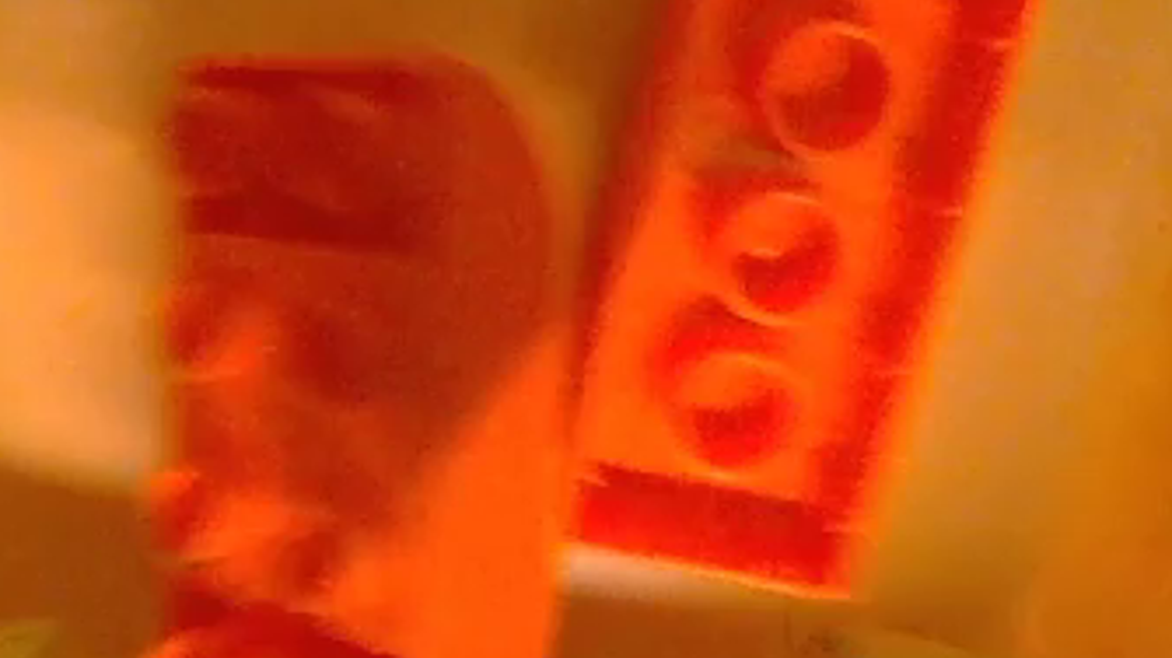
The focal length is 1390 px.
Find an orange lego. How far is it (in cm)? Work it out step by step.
Location: (823, 99)
Edges: (612, 194), (935, 289)
Span in the image = sqrt((935 - 612)^2 + (289 - 194)^2) = 337 px
Physical span: about 3.2 cm
Distance from the camera = focal length * physical span / span in the image = 1390 * 3.2 / 337 = 13.2 cm
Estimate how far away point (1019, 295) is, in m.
0.146
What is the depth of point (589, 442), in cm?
13.2
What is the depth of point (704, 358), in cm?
13.0
